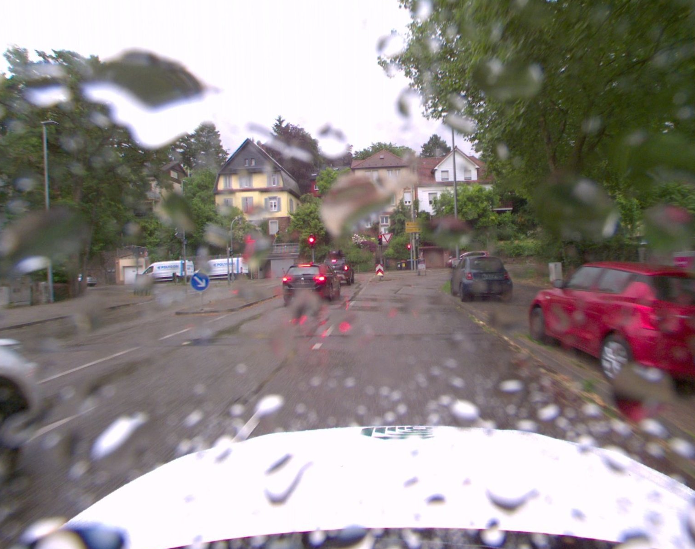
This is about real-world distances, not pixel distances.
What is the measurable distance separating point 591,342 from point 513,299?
29.5 ft

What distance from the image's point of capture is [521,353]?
678cm

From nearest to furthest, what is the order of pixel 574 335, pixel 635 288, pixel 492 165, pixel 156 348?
pixel 635 288
pixel 574 335
pixel 156 348
pixel 492 165

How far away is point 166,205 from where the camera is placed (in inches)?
2459

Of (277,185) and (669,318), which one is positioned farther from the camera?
(277,185)

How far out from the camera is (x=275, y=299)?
18072 millimetres

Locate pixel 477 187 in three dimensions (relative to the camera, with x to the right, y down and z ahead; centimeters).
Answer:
(1574, -1024, 5131)

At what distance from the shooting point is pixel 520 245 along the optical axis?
160 feet

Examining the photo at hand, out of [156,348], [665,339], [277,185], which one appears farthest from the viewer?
[277,185]

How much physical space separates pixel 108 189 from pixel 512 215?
44693 millimetres

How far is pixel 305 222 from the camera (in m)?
53.1

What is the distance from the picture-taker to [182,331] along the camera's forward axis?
1419 centimetres

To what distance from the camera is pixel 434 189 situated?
5826 centimetres

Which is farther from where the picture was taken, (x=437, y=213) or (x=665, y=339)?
(x=437, y=213)

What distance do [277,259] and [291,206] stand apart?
13046 millimetres

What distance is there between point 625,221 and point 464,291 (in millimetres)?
48184

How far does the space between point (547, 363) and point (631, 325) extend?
1.67m

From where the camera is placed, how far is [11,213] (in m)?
25.4

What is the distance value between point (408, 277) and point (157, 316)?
19778 mm

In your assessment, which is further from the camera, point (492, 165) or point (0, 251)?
point (0, 251)

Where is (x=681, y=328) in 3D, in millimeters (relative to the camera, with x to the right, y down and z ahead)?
(3583, 576, 4424)

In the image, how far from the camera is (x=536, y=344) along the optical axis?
6934 millimetres

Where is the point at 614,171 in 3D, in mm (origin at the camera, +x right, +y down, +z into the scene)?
(14553, -5510, 22558)
